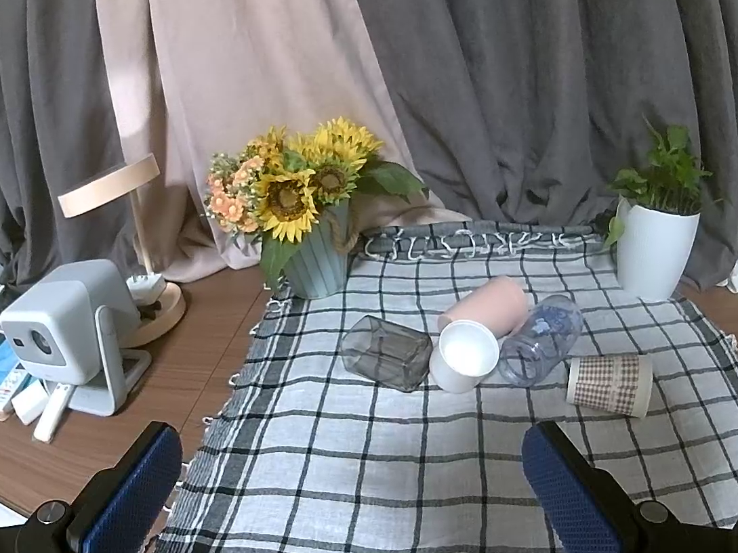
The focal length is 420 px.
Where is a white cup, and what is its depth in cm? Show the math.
Location: (467, 352)
Endpoints: (451, 392), (478, 323)
Size in the image = √((478 - 451)² + (392 - 323)²) = 74 px
Physical size ≈ 8.0 cm
Depth = focal length · physical size / size in the image = 420 · 8.0 / 74 = 45.4 cm
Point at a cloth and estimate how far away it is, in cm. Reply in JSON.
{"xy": [343, 505], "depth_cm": 35.6}
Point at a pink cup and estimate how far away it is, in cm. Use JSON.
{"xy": [497, 303], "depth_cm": 48.9}
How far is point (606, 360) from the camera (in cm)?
37.8
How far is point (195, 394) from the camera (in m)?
0.52
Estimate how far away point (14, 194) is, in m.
0.74
